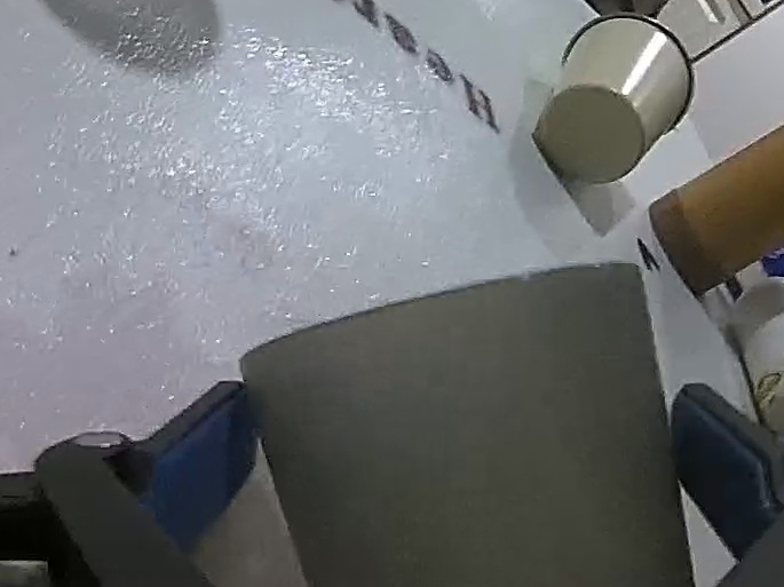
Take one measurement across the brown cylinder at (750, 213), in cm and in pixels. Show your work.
Real size: about 6.3 cm
Opposite edges: (721, 163), (772, 249)
Apparent size = sqrt((772 - 721)^2 + (249 - 163)^2) = 100 px
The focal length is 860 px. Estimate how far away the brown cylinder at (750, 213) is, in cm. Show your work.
Distance from the camera = focal length * real size / apparent size = 860 * 6.3 / 100 = 54.2 cm
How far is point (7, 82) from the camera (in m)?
0.163
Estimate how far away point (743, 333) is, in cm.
54.7
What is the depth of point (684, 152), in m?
0.783
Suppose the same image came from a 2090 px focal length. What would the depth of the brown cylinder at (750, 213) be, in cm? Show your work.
Distance from the camera = focal length * real size / apparent size = 2090 * 6.3 / 100 = 131.7 cm
